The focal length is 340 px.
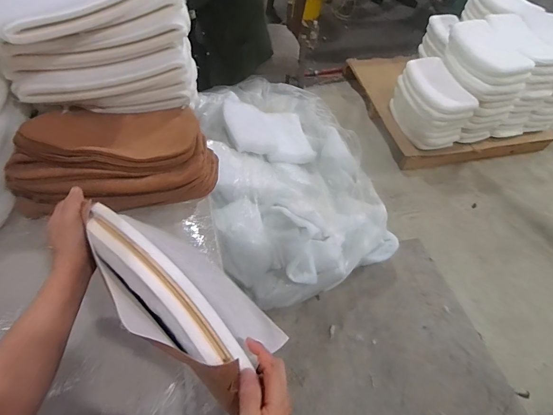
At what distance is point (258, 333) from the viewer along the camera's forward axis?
1.711 feet

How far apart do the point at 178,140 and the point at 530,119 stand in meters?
2.051

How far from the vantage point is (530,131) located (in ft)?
6.727

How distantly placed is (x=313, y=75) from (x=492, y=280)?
176.3cm

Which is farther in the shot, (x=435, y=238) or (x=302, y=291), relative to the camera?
(x=435, y=238)

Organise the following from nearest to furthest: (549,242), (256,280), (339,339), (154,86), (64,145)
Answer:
(64,145), (154,86), (256,280), (339,339), (549,242)

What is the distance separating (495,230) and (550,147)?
777 millimetres

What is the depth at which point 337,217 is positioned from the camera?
4.597 feet

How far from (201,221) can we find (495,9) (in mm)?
2382

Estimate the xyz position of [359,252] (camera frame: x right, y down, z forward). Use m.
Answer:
(0.354, 0.190, 1.473)

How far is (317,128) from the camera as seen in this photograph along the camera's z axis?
1876 millimetres

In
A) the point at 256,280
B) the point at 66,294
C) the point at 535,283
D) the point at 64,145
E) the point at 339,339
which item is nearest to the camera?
the point at 66,294

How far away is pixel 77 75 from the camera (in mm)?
904

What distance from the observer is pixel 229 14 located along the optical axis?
1.561m

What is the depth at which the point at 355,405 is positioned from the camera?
1.322 meters

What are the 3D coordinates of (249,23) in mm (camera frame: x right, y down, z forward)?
(-130, -877, 1573)

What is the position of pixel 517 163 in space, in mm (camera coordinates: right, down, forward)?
(1454, -272, 2085)

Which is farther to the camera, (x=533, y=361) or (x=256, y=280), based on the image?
(x=533, y=361)

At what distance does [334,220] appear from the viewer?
139.6 centimetres

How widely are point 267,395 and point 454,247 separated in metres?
1.590

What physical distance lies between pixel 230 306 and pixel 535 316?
62.88 inches

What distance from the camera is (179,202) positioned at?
0.913 metres

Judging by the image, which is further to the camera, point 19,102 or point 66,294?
point 19,102
